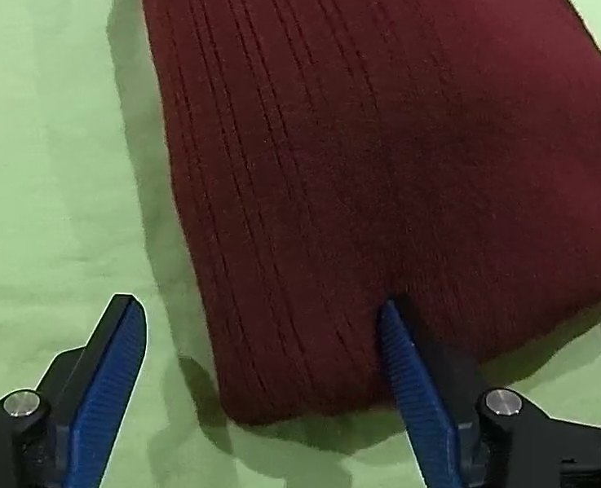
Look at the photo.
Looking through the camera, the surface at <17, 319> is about 132 mm away.
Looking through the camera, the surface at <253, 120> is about 128 mm away.
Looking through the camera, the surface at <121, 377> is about 102 mm away.
